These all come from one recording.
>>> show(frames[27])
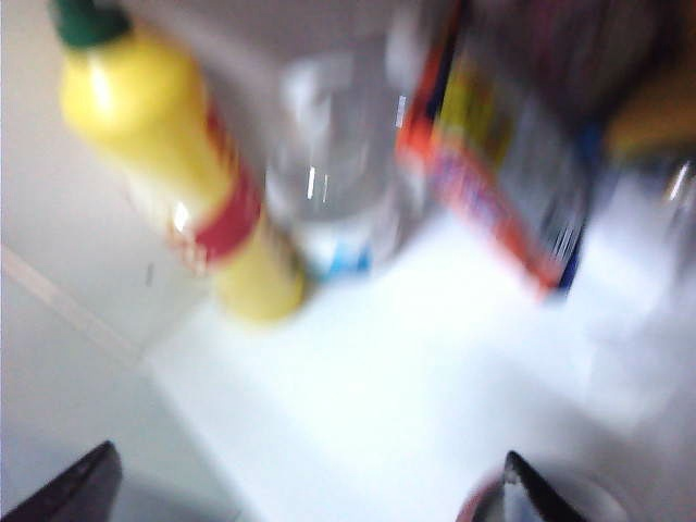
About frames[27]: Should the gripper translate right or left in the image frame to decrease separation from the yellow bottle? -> Left.
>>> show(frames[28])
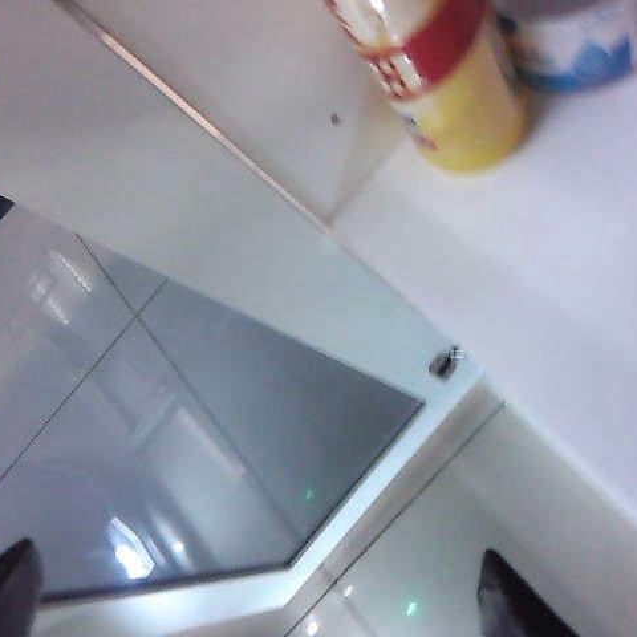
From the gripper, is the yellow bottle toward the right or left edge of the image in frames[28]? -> Right.
